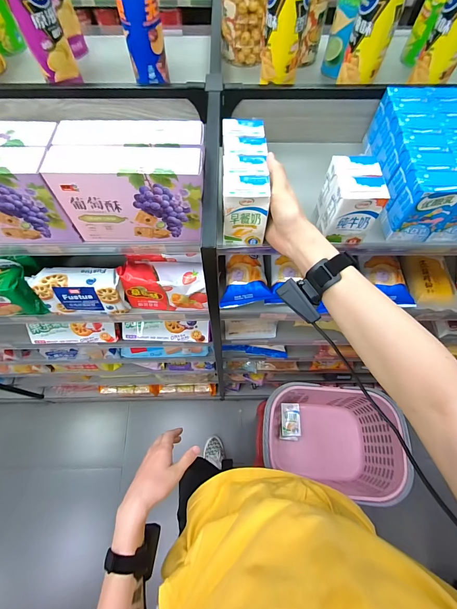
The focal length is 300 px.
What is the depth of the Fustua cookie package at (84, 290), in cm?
57.8
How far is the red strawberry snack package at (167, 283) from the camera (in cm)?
58.7
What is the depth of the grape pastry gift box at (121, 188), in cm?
43.3
